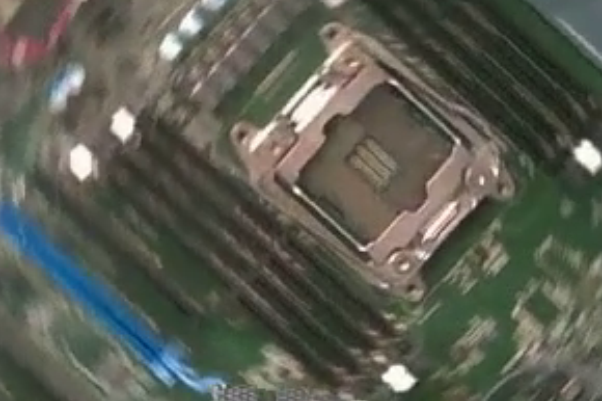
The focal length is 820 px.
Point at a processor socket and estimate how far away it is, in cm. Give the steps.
Position in the image: (382, 165)
Edges: (294, 93), (458, 225)
Size in pixels = sqrt((458 - 294)^2 + (225 - 93)^2) = 211 px
Physical size ≈ 8.5 cm
Depth = focal length * physical size / size in pixels = 820 * 8.5 / 211 = 33.0 cm
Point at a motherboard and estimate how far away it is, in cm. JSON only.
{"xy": [262, 142], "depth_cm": 33.2}
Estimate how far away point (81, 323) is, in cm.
33.4
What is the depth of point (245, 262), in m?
0.33
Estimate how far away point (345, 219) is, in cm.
33.3
